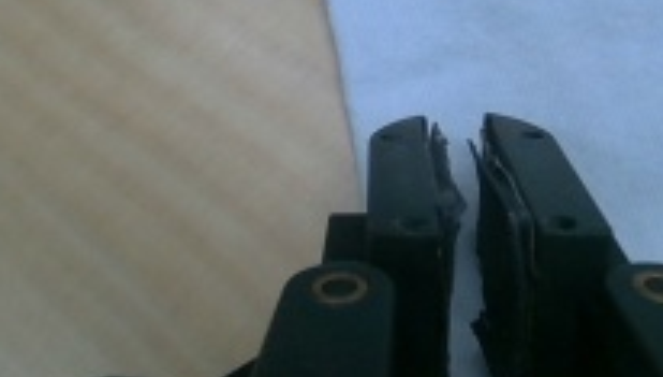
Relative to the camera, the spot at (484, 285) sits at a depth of 8.9 cm.
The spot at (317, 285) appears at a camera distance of 6.9 cm.
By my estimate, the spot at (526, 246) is 7.6 cm from the camera.
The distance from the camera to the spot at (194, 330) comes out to 11.9 cm.
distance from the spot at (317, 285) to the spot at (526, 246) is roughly 2.4 cm
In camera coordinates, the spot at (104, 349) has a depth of 12.1 cm.
